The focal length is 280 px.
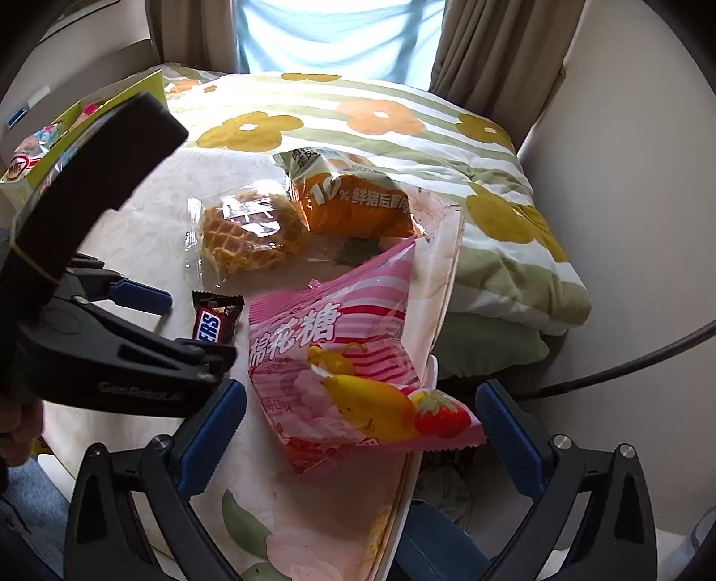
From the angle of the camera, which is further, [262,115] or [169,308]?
[262,115]

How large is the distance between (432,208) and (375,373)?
0.215m

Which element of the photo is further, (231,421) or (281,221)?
(281,221)

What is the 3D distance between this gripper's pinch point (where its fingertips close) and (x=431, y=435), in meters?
0.048

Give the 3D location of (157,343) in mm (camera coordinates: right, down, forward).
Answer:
(-77, 15, 83)

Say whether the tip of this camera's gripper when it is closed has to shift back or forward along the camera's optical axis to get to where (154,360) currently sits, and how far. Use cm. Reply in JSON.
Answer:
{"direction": "back", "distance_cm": 5.3}

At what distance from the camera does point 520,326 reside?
45.9 cm

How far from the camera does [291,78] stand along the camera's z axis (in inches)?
31.79

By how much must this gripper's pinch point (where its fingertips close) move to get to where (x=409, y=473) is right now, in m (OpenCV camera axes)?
(0.028, 0.057, 0.002)

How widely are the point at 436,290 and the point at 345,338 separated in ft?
0.387

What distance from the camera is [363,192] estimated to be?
17.6 centimetres

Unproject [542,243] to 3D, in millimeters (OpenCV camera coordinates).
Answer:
(348, -116, 426)

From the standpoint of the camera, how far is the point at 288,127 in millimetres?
634

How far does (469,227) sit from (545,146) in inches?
31.01

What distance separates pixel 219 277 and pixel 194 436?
5.92 inches

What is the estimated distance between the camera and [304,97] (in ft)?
2.402

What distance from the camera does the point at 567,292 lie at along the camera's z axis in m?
0.377

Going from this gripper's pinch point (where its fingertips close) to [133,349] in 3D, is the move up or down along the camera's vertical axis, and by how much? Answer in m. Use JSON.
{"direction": "up", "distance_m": 0.021}

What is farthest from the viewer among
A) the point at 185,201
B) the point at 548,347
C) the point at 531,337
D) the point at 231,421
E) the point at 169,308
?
the point at 548,347

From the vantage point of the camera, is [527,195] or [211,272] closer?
[211,272]

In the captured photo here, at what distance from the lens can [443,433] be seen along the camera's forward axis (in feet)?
0.298

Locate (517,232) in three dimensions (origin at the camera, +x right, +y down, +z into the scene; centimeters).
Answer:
(30.0, -13.7, 44.3)

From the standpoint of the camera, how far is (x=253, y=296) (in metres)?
0.188

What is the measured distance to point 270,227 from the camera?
187mm

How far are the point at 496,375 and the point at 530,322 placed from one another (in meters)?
0.247

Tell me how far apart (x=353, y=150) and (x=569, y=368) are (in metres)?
0.748

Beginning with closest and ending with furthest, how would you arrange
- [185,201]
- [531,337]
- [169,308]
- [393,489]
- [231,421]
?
[231,421]
[393,489]
[169,308]
[185,201]
[531,337]
